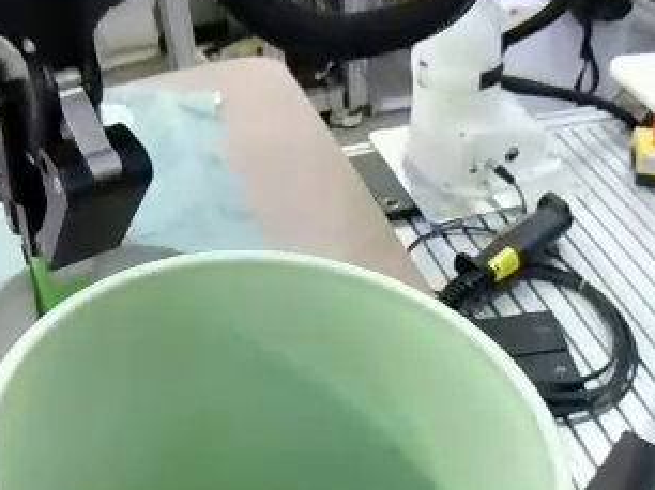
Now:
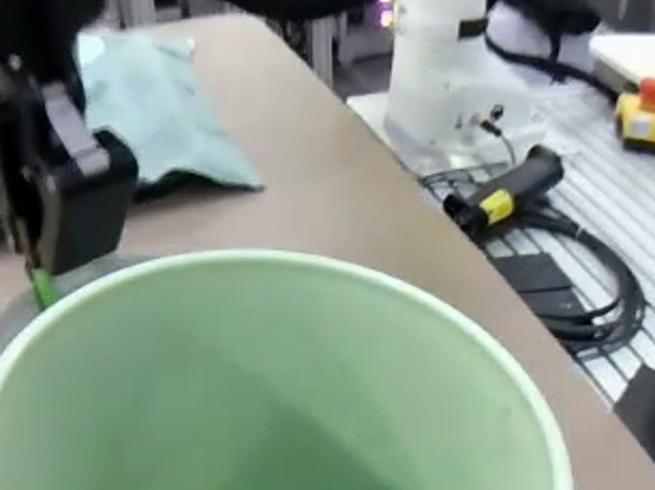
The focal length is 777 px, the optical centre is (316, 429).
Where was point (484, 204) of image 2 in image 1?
[492, 262]
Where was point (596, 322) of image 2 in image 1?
[588, 386]
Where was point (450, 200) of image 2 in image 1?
[460, 259]
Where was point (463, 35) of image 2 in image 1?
[482, 85]
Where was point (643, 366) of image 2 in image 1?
[627, 431]
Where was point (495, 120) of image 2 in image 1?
[509, 164]
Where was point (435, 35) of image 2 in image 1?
[453, 87]
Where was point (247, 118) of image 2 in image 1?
[268, 194]
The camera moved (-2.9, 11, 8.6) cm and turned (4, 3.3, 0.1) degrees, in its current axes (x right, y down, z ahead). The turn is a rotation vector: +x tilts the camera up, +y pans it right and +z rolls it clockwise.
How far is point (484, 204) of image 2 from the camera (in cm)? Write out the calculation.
In image 1: (492, 262)
Lens distortion: too large to triangulate
Depth by eye ≈ 78.2 cm
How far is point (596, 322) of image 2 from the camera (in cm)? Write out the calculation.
In image 1: (588, 386)
Lens distortion: too large to triangulate
Depth by eye ≈ 71.2 cm
